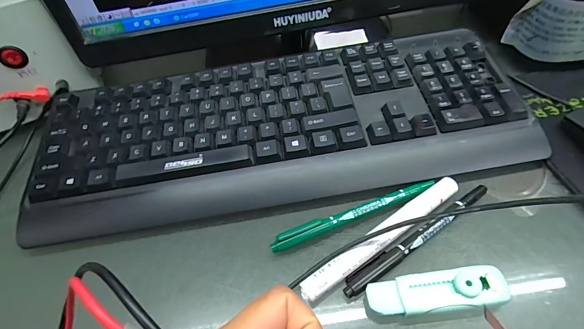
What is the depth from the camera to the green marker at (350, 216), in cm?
25.1
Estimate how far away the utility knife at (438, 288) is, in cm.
20.8
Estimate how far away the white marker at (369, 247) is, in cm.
23.5
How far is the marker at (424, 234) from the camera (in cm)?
23.4
